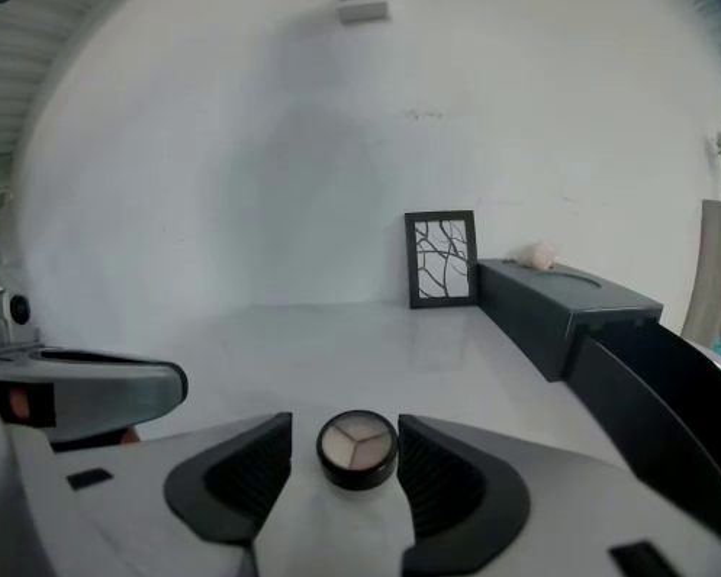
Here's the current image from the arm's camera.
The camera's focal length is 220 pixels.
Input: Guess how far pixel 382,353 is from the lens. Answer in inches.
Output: 9.2
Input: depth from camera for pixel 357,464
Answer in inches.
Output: 3.7
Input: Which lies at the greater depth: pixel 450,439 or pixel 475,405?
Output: pixel 475,405
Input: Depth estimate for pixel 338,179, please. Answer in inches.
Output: 13.5
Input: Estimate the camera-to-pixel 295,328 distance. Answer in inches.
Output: 12.1
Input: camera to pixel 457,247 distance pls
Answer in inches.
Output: 13.3
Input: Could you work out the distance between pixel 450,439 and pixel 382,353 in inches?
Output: 6.9
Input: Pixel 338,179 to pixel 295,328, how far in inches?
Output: 9.9
